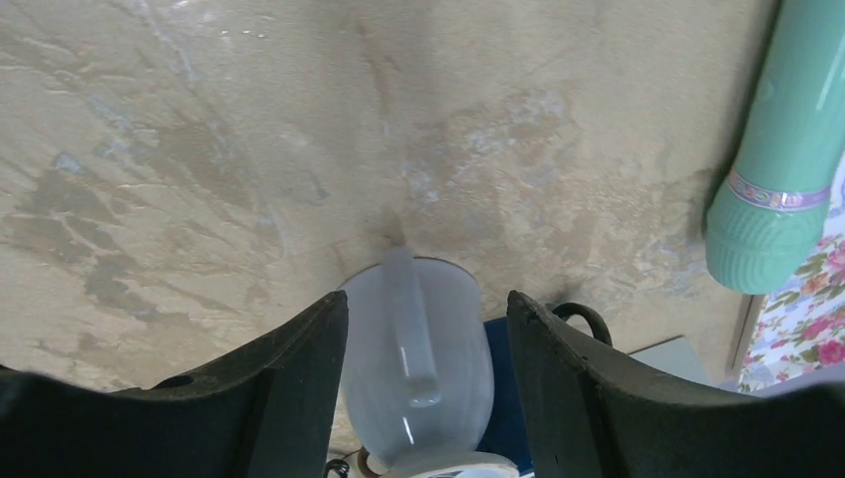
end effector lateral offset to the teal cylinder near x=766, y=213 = 14.8 centimeters right.
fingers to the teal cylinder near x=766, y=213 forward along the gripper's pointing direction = 5.5 centimeters.
